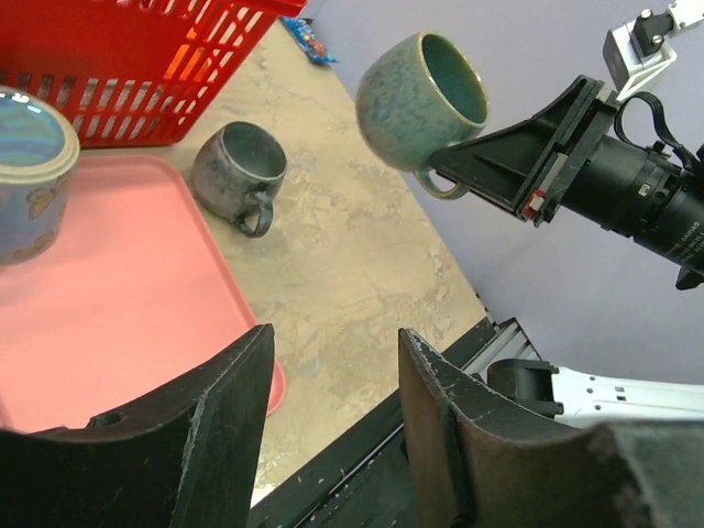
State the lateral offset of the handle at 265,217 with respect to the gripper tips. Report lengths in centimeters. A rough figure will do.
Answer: left 9
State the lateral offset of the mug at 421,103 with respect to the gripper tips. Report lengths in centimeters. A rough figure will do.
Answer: right 6
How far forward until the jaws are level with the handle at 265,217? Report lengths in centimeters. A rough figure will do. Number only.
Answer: 25
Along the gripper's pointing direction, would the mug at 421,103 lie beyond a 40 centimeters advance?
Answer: no
